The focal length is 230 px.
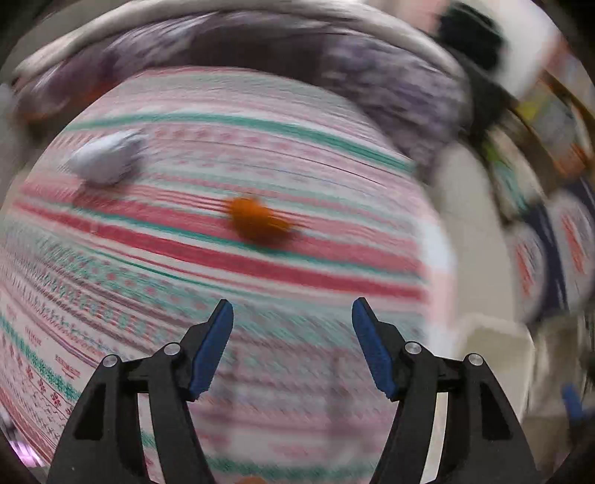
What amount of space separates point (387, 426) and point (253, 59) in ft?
1.667

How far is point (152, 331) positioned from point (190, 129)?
0.204 m

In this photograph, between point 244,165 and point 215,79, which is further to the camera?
point 215,79

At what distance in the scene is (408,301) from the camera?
0.173 metres

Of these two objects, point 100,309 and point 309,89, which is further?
point 309,89

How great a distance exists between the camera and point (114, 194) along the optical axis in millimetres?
175

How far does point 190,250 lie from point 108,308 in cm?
9.1

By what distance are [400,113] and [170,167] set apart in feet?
1.176

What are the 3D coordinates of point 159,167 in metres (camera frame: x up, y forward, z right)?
(0.080, 0.193, -0.135)

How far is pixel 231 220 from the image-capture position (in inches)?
6.82

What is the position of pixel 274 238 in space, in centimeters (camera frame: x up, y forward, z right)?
(0.6, 17.4, -1.4)

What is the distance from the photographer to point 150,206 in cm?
17.6

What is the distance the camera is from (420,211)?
0.220m

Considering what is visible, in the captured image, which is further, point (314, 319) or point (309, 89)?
point (309, 89)

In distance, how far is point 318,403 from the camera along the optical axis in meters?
0.135

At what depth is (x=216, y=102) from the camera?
0.232m

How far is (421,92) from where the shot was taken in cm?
27.7

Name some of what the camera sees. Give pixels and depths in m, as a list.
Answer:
- crumpled white tissue (105,158): 0.146 m
- striped bedspread (186,283): 0.157 m
- orange scrap (256,222): 0.163 m
